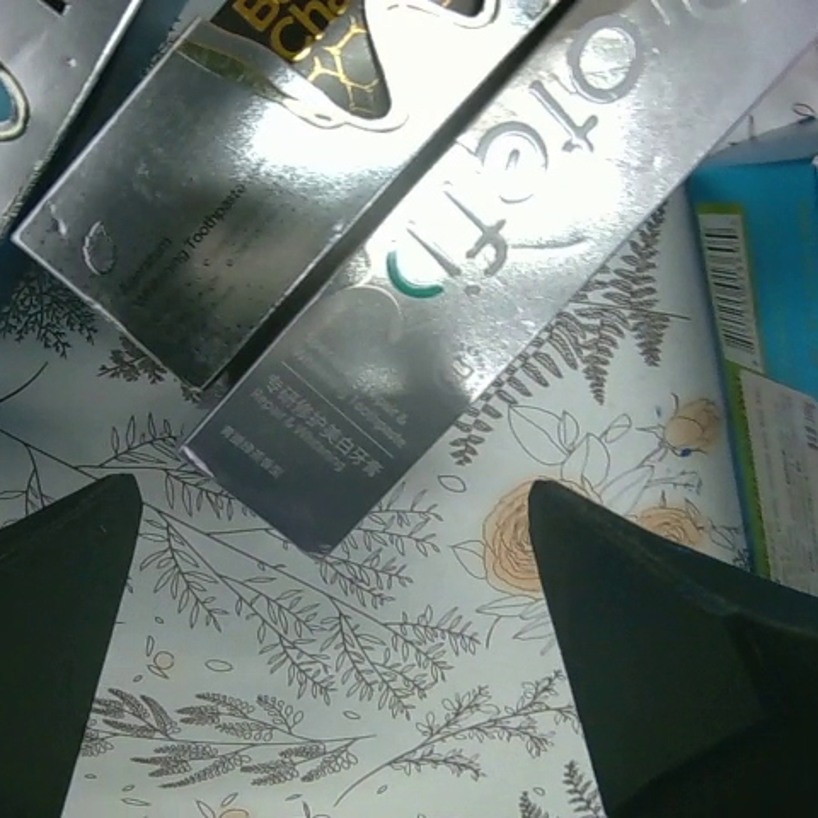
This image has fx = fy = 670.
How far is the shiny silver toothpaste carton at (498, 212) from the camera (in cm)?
14.4
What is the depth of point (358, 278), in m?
0.137
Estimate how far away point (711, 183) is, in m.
0.168
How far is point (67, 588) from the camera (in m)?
0.114
